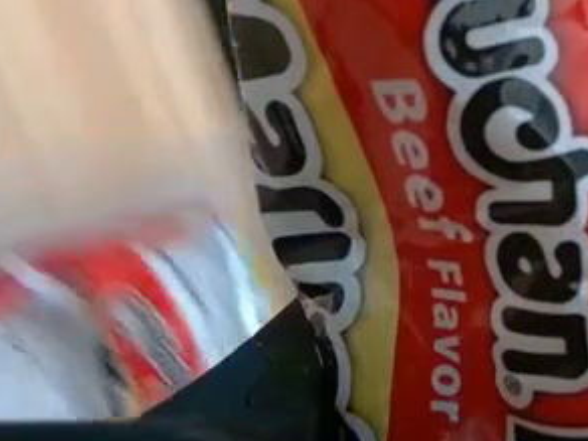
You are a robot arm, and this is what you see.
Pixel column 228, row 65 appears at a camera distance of thirty-four centimetres.
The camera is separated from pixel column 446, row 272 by six centimetres.
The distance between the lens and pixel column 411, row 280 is seven centimetres.
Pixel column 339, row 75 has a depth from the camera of six centimetres.
